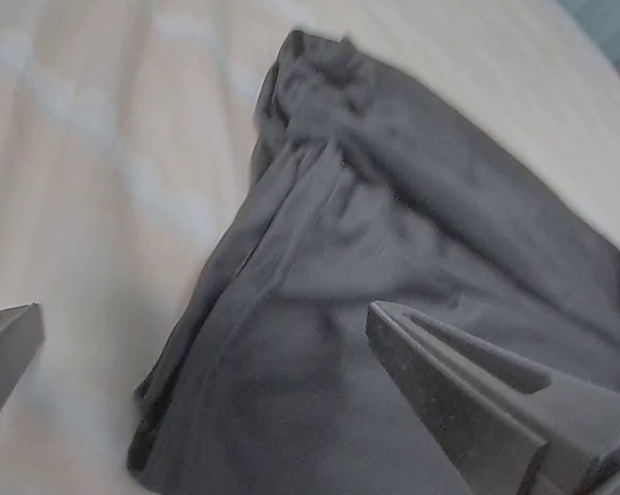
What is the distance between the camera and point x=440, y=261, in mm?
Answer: Along the camera's viewing axis, point x=440, y=261 is 183 mm out.
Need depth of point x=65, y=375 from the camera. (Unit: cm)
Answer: The camera is separated from point x=65, y=375 by 9.0 cm.
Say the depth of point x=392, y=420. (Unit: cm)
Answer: Point x=392, y=420 sits 14.2 cm from the camera.
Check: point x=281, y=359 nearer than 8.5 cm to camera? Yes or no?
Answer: no
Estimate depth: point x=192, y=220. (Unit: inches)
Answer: The camera sees point x=192, y=220 at a depth of 5.0 in.
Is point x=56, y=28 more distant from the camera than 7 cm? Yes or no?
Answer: yes
